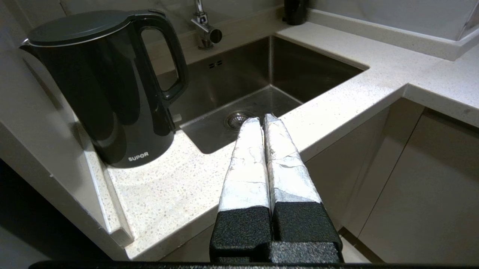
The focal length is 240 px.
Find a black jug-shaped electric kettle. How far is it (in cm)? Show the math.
Position in the image: (108, 86)
Endpoints: (73, 109), (176, 34)
Apparent size = √((176 − 73)² + (109 − 34)²) = 127 px
Actual size ≈ 19.3 cm
Depth = focal length × actual size ÷ apparent size = 240 × 19.3 ÷ 127 = 36.5 cm
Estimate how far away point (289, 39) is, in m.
0.84
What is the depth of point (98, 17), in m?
0.35
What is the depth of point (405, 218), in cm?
79.3
